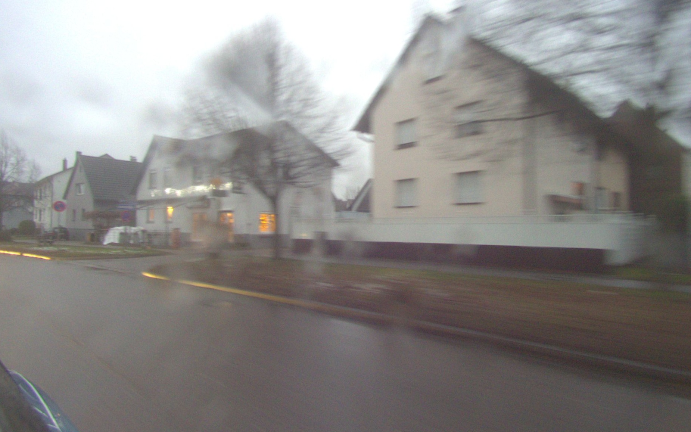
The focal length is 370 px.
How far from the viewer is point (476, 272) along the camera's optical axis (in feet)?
29.0

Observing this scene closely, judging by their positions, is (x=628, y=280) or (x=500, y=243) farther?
(x=500, y=243)

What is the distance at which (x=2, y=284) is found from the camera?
826 centimetres

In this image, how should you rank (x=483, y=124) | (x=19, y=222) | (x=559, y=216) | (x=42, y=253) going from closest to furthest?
1. (x=559, y=216)
2. (x=483, y=124)
3. (x=42, y=253)
4. (x=19, y=222)

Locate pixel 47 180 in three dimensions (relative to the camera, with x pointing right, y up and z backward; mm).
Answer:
(-37579, 4288, -46305)

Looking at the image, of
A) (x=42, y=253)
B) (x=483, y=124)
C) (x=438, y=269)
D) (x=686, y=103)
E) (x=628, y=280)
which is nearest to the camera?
(x=686, y=103)

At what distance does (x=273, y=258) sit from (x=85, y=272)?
210 inches

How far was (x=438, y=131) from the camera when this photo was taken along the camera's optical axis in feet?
54.3

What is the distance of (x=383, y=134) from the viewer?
18832 millimetres

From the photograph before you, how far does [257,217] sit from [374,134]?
10.1 metres

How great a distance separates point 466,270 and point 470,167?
304 inches

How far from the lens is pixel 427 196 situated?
16.9 m

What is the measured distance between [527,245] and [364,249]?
655 cm

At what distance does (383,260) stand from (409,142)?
794cm

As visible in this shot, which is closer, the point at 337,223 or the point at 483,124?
the point at 483,124

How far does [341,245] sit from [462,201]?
18.4ft

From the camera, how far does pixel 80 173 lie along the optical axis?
130 feet

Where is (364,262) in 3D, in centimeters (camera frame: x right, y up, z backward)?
(56, -135, -1119)

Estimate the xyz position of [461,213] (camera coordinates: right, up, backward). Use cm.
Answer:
(426, 8, -1373)

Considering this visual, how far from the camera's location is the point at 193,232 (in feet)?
92.5

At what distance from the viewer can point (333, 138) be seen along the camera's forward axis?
13.2m

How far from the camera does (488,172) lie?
14.8m

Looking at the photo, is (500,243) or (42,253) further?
(42,253)
